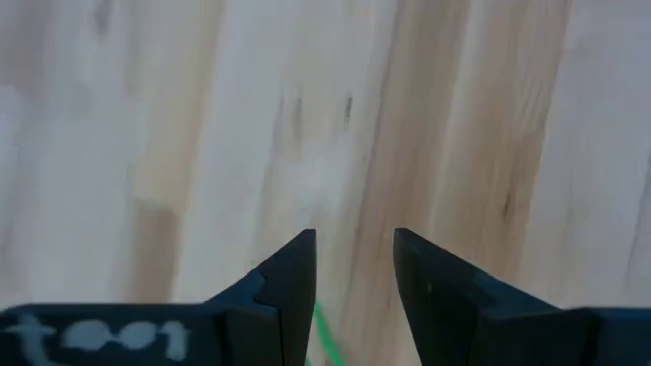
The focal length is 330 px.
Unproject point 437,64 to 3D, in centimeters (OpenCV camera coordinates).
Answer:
(5.5, -6.1, 16.5)

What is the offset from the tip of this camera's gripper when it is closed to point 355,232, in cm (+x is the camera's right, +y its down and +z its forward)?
(0.4, 0.5, 6.2)

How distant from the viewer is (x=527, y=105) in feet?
0.51

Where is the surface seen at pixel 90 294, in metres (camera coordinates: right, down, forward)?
(-0.149, 0.068, 0.204)

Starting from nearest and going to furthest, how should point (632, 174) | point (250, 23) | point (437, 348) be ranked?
point (437, 348)
point (632, 174)
point (250, 23)

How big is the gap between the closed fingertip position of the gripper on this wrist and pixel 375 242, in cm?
6.3

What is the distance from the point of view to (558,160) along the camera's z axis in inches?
6.04

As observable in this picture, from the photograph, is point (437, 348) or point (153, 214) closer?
point (437, 348)

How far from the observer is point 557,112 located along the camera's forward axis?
0.15 metres

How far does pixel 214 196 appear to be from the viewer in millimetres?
188

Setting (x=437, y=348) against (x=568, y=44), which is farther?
(x=568, y=44)

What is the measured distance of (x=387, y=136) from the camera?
0.17m

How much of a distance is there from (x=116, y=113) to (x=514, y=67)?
225mm

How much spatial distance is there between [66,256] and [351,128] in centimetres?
19.7

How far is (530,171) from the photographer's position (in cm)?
15.6

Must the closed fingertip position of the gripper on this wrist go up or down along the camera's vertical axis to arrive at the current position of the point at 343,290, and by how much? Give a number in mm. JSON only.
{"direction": "down", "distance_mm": 35}

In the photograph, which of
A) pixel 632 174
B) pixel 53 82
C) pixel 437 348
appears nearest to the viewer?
pixel 437 348

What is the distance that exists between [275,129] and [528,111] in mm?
127

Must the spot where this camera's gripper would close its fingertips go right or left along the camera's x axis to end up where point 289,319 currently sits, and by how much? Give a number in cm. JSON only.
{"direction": "left", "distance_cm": 1.7}

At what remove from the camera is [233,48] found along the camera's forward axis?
186 mm

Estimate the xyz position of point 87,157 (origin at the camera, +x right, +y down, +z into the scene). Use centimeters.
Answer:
(-15.1, -1.8, 20.5)

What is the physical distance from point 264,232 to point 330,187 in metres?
0.04

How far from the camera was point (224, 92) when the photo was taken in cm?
18.7

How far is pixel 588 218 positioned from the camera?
0.15 m

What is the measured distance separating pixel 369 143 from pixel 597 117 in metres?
0.10

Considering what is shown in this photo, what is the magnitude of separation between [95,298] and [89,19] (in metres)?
0.17

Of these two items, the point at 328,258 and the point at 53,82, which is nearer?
the point at 328,258
